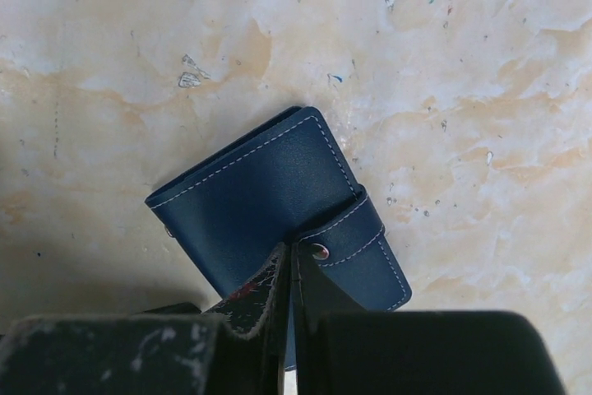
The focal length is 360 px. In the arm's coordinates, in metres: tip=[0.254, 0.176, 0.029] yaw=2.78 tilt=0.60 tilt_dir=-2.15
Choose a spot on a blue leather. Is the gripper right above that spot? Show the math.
Blue leather: at (273, 192)
Going straight down, the gripper lands at: (287, 234)
Error right in the image ≈ -0.007 m
Error up in the image ≈ 0.022 m
Image right, in the arm's axes = (cos(yaw), sin(yaw)) = (cos(2.78), sin(2.78)) = (-0.935, 0.354)
Image up, in the arm's axes = (-sin(yaw), cos(yaw)) = (-0.354, -0.935)
Move = error right * image right + error up * image up = -0.007 * (-0.935, 0.354) + 0.022 * (-0.354, -0.935) = (-0.001, -0.023) m
Goal = tip + move = (0.254, 0.176) + (-0.001, -0.023) = (0.253, 0.153) m
Length of the move = sqrt((-0.001)^2 + (-0.023)^2) = 0.023 m
Lined up (within 0.02 m)? 0.023 >= 0.02, so no
